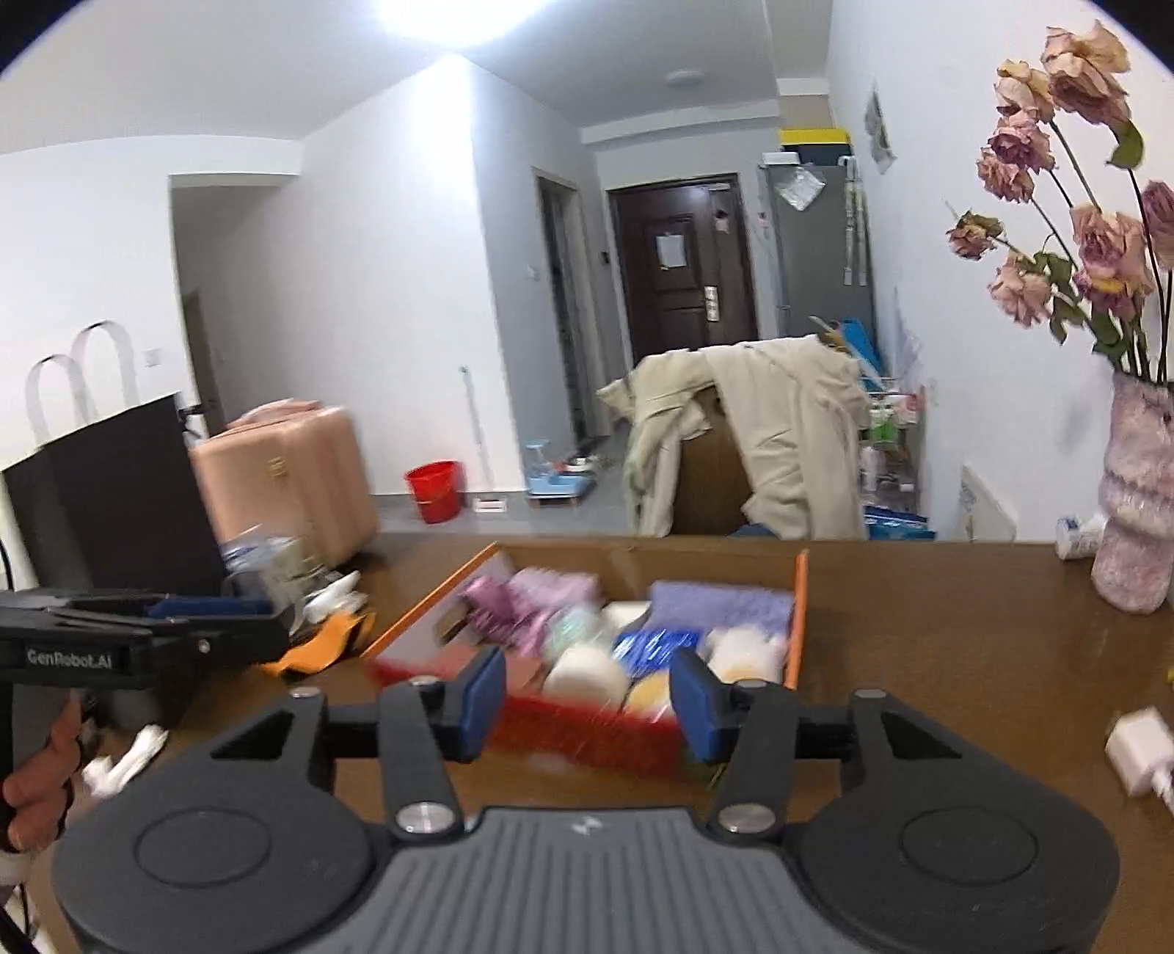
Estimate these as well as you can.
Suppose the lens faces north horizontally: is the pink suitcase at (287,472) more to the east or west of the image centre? west
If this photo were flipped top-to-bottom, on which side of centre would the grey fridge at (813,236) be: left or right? right
